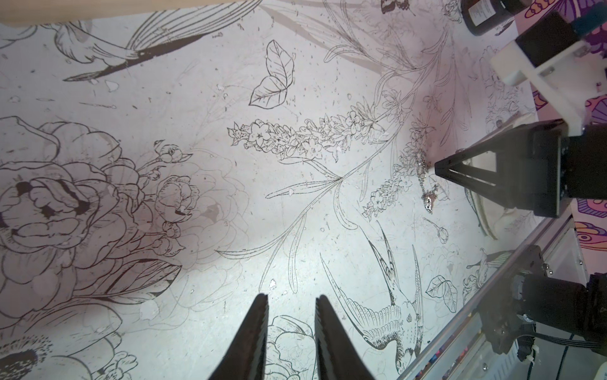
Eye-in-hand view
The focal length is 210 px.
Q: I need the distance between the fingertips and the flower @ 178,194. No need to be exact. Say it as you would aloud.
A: eleven centimetres
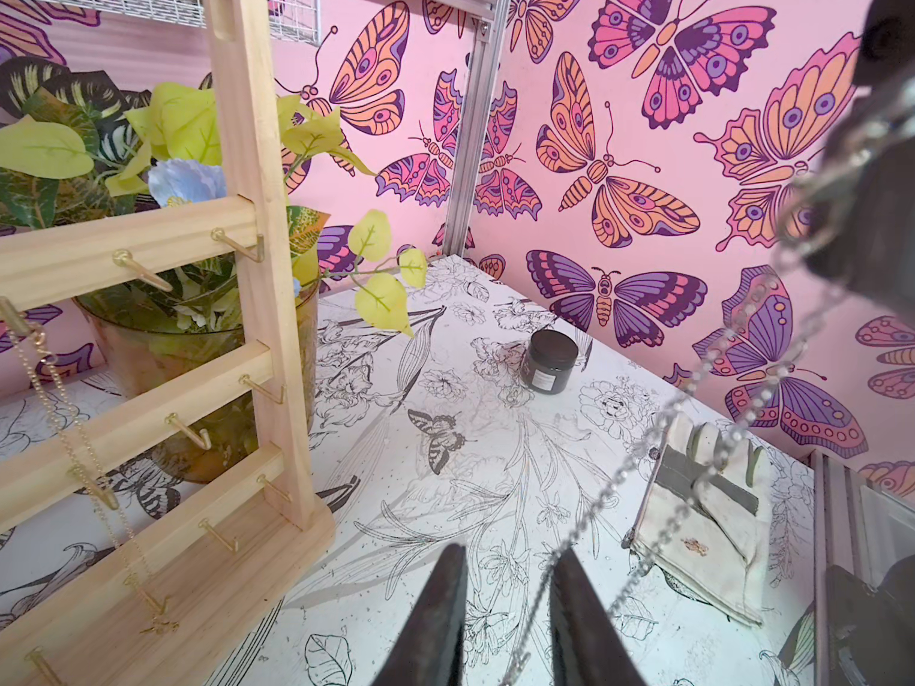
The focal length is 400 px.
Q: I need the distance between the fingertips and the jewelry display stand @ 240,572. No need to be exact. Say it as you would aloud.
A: thirty-two centimetres
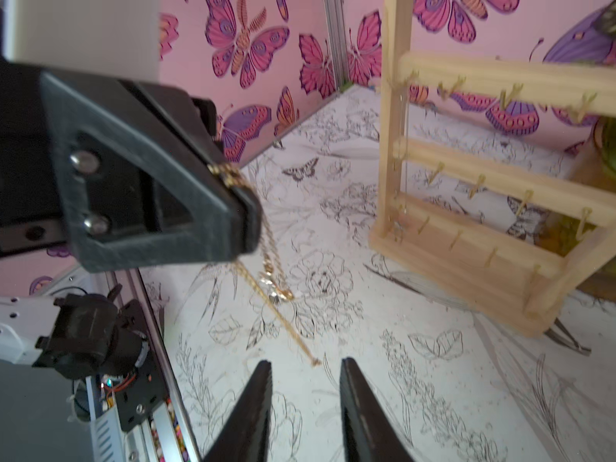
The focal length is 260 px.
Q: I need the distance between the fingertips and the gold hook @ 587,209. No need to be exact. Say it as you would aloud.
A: twenty-seven centimetres
